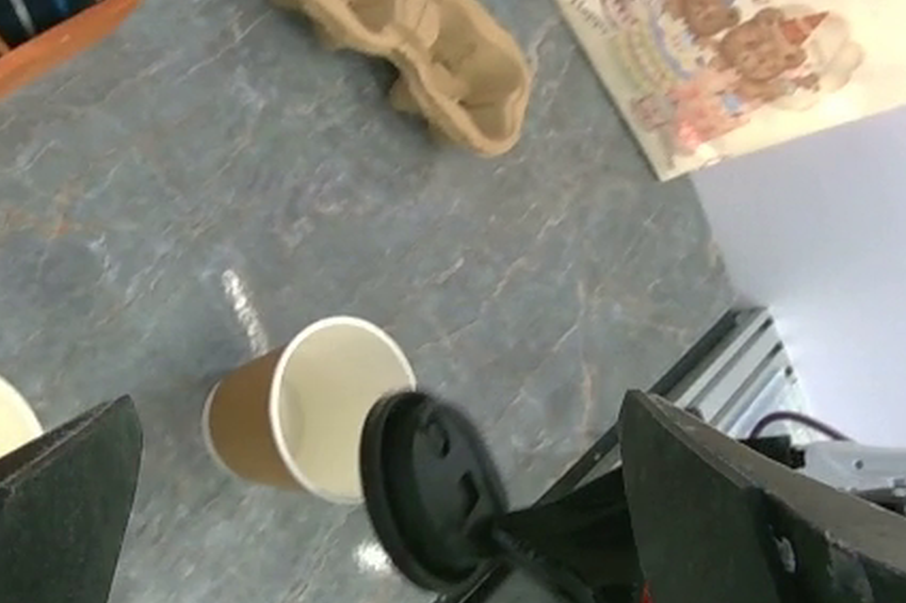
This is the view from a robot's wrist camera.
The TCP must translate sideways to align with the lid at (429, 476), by 1.9 cm to the right.
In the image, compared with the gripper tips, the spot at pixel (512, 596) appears lower.
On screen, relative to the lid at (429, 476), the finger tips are higher.
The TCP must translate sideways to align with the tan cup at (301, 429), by 4.5 cm to the left.
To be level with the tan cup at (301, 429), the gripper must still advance 16.2 cm.
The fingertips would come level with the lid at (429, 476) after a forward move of 8.5 cm.
